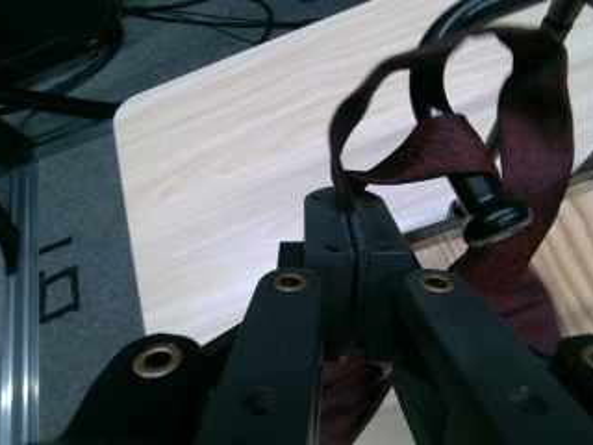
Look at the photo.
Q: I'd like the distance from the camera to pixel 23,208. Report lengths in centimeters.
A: 119.7cm
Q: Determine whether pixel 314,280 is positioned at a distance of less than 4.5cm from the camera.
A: no
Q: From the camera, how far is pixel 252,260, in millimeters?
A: 289mm
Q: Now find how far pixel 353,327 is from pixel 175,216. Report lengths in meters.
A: 0.252m
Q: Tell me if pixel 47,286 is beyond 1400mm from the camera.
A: no
